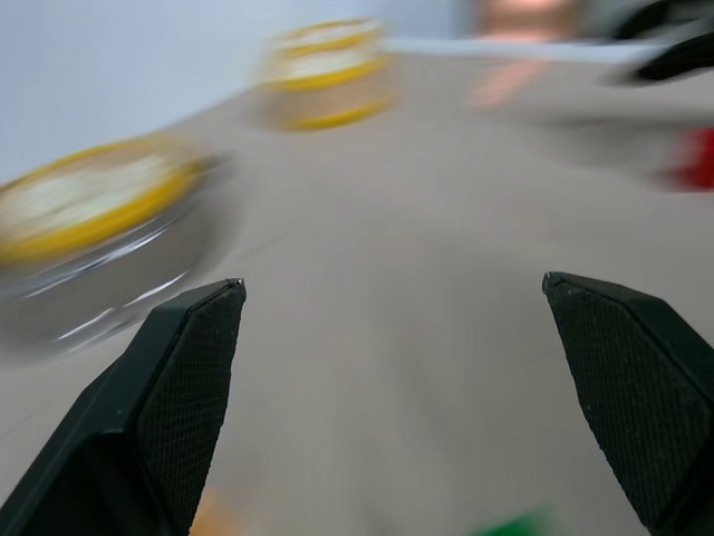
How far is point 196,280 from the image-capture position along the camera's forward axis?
0.345 m

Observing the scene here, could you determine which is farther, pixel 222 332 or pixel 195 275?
pixel 195 275

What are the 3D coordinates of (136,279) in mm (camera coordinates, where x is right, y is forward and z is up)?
(-166, 331, -9)

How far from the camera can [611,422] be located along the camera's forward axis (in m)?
0.076

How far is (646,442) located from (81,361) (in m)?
0.324

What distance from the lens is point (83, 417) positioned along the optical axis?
0.058 metres

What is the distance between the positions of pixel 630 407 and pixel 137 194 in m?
0.349

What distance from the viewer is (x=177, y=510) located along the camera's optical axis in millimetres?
65

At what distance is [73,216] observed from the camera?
12.94 inches

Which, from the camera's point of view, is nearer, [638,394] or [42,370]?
[638,394]

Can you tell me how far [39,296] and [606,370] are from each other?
319 mm

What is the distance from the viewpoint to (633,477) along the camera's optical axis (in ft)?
0.231

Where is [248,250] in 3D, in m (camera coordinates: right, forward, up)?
(-0.090, 0.367, 0.015)

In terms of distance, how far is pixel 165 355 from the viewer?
6.6 centimetres

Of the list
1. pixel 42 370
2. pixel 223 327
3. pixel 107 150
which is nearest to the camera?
pixel 223 327

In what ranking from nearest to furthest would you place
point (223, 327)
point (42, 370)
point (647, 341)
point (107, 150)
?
point (647, 341) → point (223, 327) → point (42, 370) → point (107, 150)

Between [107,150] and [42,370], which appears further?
[107,150]

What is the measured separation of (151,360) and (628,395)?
0.075 meters

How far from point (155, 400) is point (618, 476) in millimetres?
76

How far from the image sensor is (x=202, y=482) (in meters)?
0.075

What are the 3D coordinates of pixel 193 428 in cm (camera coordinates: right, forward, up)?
(-2.6, 7.1, -2.6)

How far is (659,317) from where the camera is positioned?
0.070 metres

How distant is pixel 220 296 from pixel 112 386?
0.096 feet
